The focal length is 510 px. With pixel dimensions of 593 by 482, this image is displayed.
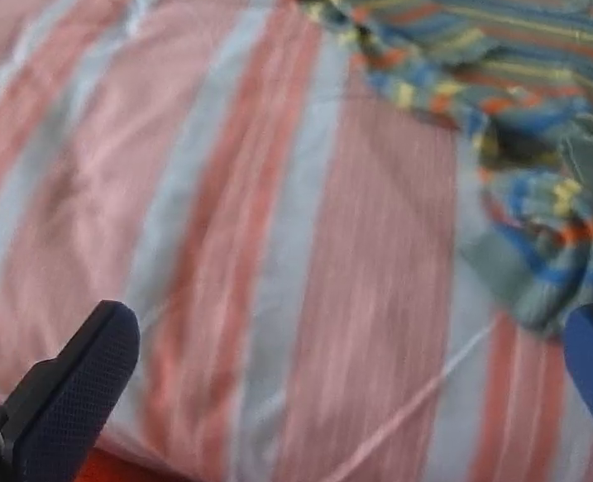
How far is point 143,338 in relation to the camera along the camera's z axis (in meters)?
0.277

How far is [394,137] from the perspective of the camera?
336 millimetres

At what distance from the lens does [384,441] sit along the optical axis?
10.44 inches

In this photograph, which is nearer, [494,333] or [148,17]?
[494,333]

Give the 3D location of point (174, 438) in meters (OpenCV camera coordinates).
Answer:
(-0.070, 0.113, 0.270)

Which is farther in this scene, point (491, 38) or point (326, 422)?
point (491, 38)

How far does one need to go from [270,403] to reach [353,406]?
44 mm

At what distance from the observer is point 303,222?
0.305 metres

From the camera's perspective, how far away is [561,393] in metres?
0.264

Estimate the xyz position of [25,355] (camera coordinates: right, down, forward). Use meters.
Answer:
(-0.161, 0.073, 0.270)

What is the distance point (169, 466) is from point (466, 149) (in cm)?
28.2

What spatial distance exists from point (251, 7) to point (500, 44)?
222 mm

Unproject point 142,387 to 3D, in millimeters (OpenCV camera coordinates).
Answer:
(-86, 83, 270)

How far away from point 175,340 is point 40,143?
17.3 centimetres

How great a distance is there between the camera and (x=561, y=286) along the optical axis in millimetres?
256

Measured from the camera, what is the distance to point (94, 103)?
347 mm

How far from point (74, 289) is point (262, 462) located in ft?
0.474

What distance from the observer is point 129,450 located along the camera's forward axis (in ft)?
0.927

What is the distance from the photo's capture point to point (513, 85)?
367 mm

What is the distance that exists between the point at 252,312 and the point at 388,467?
116mm
